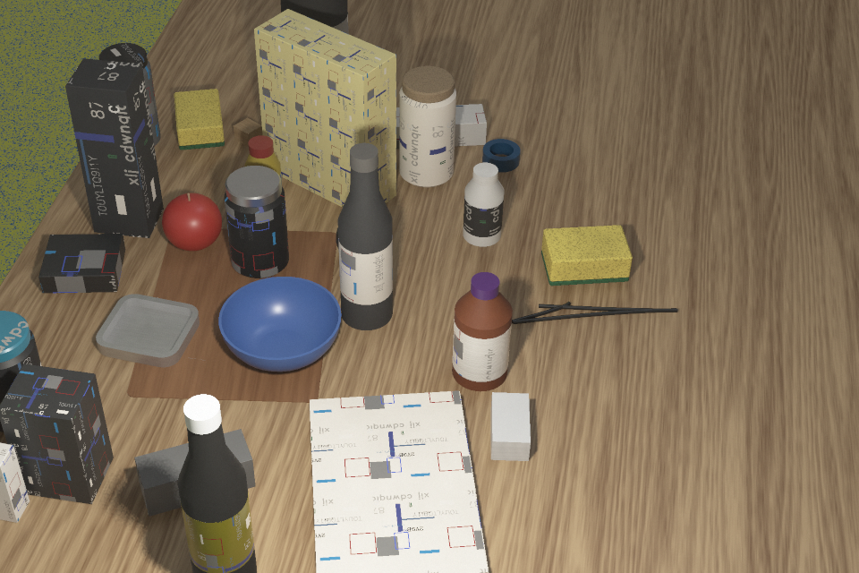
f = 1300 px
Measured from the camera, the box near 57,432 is one hundred twenty-three centimetres away.
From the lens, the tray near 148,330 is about one hundred forty-eight centimetres away.
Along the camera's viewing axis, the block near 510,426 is one hundred thirty-five centimetres out.
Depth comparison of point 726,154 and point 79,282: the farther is point 726,154.
